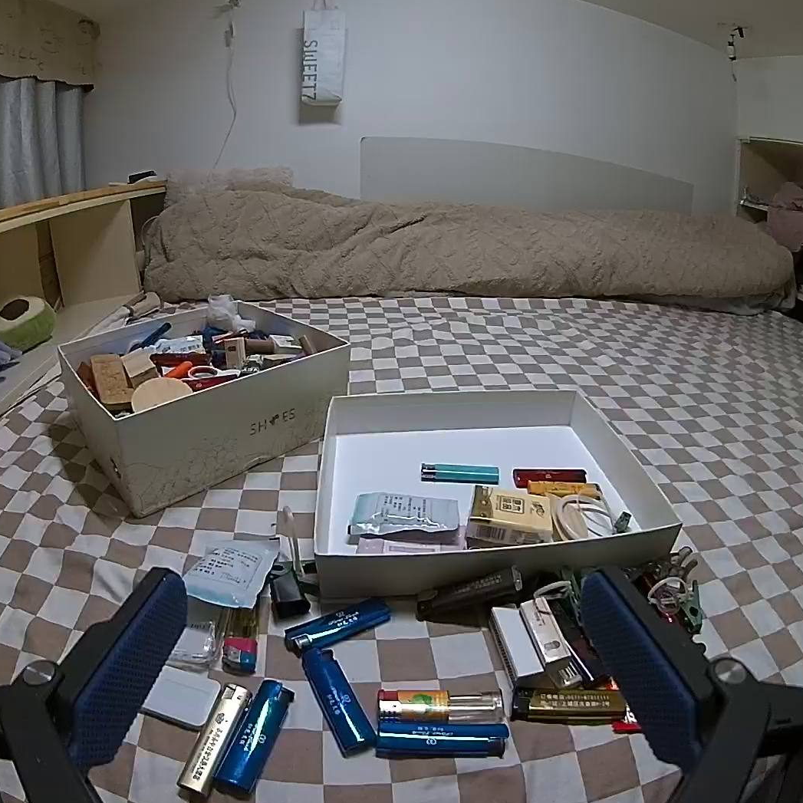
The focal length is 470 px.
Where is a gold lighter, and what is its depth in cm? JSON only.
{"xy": [569, 705], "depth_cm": 25.0}
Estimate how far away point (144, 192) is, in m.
0.982
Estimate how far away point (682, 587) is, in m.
0.322
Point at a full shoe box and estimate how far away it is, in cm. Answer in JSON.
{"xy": [232, 441], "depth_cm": 48.6}
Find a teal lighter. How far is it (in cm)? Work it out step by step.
Pixel: (459, 473)
Edges: (420, 472), (499, 476)
Apparent size = sqrt((499 - 420)^2 + (476 - 472)^2) = 79 px
Physical size ≈ 8.3 cm
Distance = focal length * physical size / apparent size = 470 * 8.3 / 79 = 49.4 cm
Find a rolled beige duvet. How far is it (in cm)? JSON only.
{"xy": [462, 249], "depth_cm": 109.0}
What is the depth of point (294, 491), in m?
0.483
